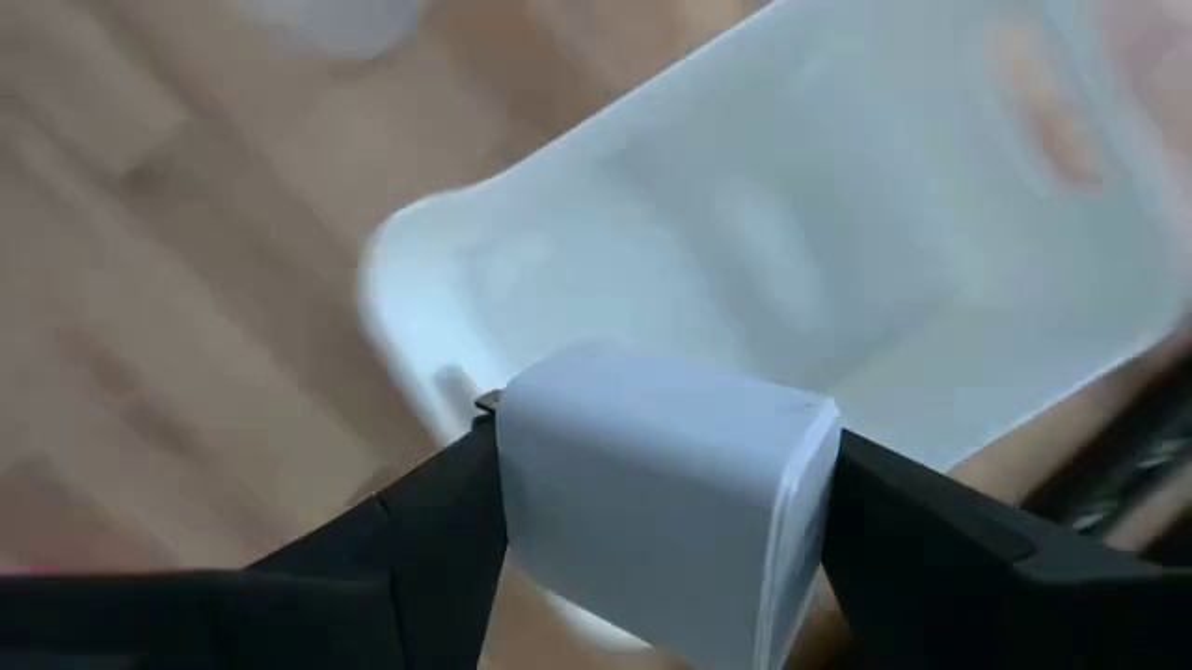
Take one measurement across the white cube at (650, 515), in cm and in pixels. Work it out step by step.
True size ≈ 4.3 cm
Edges: (621, 628), (689, 365)
Apparent size = √((689 − 621)² + (628 − 365)²) = 272 px
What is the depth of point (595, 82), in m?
0.23
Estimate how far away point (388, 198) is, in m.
0.23
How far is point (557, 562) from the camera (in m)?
0.10
